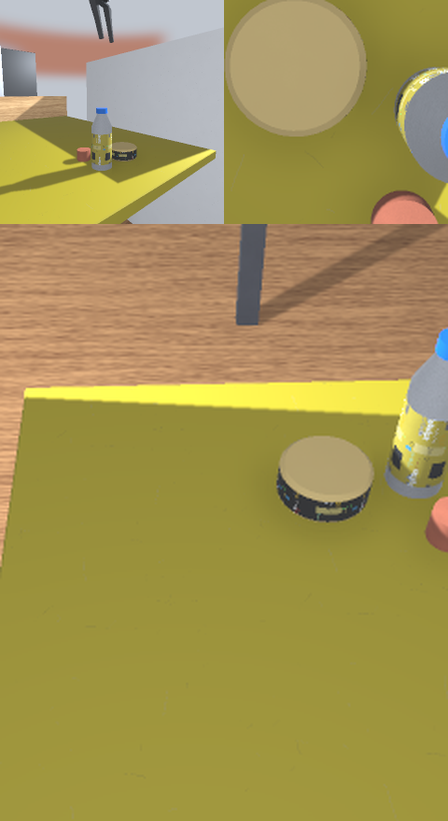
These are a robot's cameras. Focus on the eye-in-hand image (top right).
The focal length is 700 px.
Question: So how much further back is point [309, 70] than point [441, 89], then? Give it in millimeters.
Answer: 85 mm

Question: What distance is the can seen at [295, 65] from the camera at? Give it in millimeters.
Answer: 411 mm

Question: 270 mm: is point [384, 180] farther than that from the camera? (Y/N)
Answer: Y

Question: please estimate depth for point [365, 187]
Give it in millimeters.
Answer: 452 mm

